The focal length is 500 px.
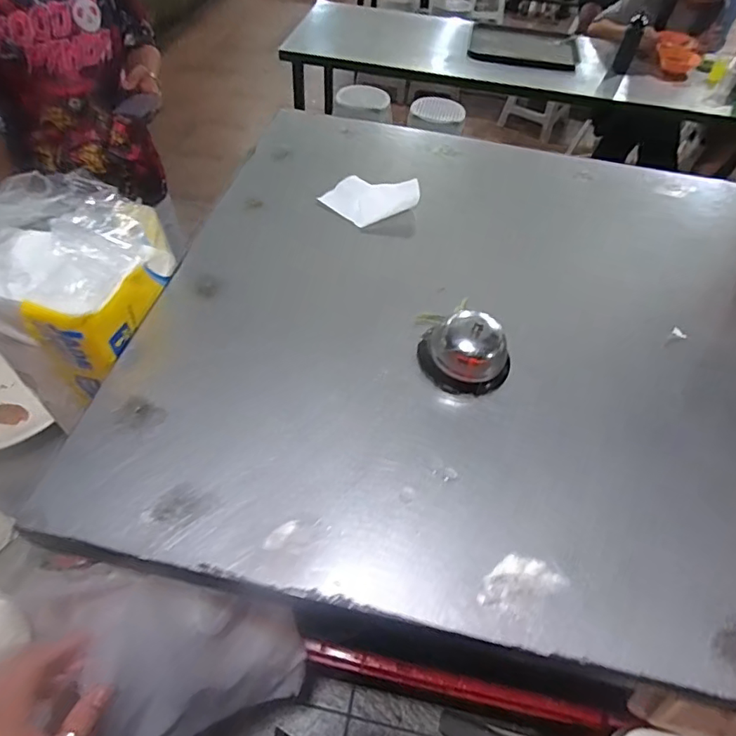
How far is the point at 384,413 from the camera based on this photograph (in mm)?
419

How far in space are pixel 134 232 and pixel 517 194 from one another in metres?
0.432

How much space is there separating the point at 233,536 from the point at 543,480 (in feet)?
0.768

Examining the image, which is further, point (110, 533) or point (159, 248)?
point (159, 248)

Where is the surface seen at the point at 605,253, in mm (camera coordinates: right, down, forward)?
(260, -125, 548)

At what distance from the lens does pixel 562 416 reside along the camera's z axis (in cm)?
41.8

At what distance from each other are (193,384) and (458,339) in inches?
8.88

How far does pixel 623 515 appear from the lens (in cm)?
37.4

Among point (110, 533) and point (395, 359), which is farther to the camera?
point (395, 359)

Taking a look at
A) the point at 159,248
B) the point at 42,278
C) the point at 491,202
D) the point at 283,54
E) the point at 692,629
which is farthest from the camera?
the point at 283,54

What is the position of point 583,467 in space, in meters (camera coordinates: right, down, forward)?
(0.169, 0.078, 0.392)

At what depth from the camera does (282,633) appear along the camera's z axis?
54.3 cm

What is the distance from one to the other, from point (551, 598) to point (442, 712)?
44.14 inches

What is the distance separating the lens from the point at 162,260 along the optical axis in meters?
0.484

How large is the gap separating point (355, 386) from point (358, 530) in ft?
0.407

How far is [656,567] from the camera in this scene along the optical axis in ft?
1.163

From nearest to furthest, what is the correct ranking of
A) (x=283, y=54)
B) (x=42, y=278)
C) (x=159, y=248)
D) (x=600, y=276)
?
(x=42, y=278) < (x=159, y=248) < (x=600, y=276) < (x=283, y=54)

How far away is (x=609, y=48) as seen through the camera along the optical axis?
2.168m

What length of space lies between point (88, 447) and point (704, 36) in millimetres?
2748

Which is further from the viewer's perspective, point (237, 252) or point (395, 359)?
point (237, 252)

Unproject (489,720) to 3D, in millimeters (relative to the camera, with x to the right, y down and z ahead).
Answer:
(292, 843, 1198)

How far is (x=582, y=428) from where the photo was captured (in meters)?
0.410

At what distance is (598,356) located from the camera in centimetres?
46.0
